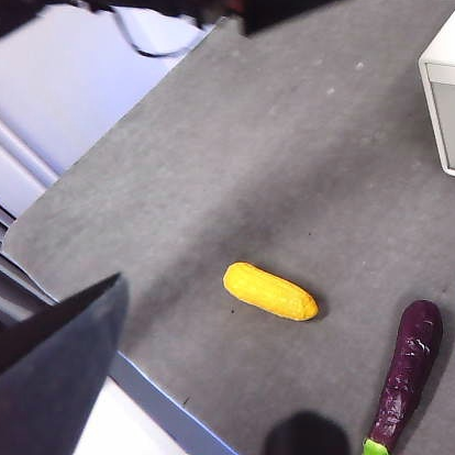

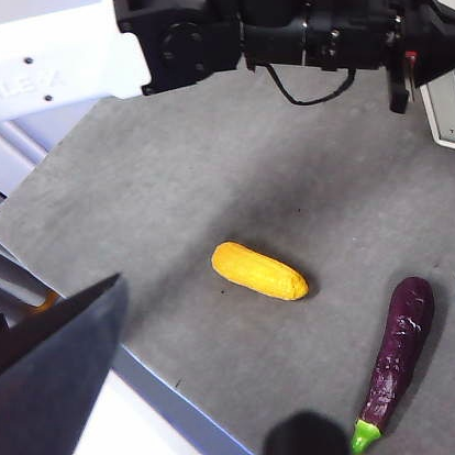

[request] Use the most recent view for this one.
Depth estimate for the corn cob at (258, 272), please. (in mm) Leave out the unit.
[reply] 559
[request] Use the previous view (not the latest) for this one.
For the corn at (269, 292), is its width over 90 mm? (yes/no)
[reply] No
